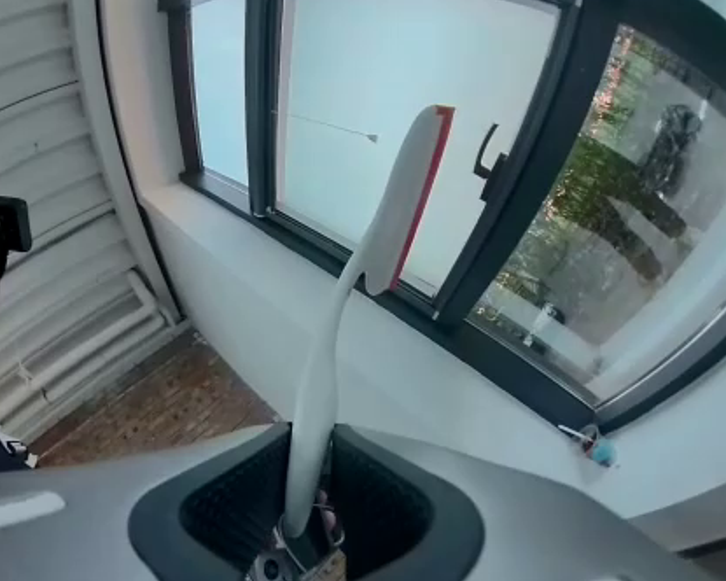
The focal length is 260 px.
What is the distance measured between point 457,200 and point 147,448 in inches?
73.77

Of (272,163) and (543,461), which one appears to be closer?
(543,461)

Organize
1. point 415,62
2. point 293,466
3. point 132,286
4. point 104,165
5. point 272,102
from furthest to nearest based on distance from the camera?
point 132,286
point 104,165
point 272,102
point 415,62
point 293,466

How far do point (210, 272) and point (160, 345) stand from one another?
1093 mm

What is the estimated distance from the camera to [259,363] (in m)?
1.165

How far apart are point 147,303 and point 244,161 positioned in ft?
3.599

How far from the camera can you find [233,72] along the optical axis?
0.812 meters

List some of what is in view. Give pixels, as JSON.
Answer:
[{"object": "handle", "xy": [319, 384]}, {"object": "blade", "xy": [404, 193]}]

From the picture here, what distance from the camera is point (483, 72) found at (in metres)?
0.476

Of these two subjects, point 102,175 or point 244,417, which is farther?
point 244,417

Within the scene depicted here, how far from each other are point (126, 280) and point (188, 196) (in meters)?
0.810

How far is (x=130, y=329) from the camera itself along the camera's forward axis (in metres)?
1.222

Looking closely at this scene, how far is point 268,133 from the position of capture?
775 mm

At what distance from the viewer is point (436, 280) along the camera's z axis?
0.840 meters

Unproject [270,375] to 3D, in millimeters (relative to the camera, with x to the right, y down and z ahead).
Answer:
(-441, 414, 1182)

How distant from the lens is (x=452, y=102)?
549mm

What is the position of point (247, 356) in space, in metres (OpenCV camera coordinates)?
(-0.587, 0.340, 1.240)

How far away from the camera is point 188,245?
955 mm
